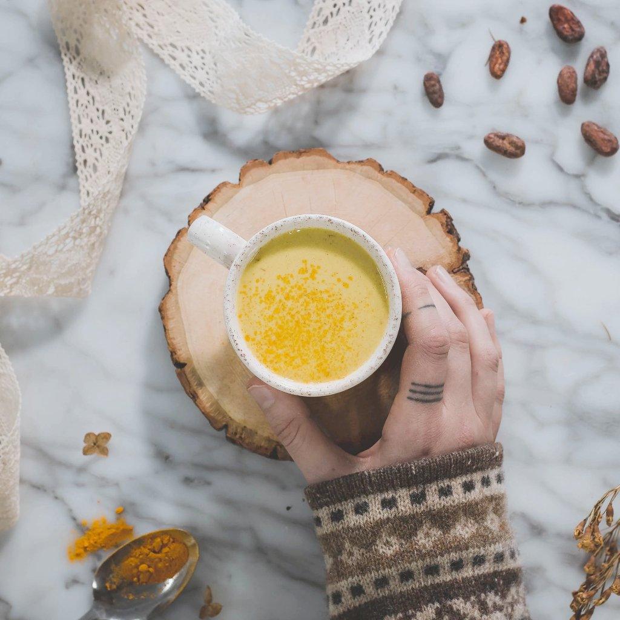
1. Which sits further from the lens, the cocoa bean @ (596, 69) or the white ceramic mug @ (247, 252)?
cocoa bean
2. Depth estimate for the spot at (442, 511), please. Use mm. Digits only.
477
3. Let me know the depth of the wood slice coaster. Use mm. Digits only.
509
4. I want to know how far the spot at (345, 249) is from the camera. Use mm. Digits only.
471
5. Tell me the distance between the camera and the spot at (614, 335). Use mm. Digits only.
562
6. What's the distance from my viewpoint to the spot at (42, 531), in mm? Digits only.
557
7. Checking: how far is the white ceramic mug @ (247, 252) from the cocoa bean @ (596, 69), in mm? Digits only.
238
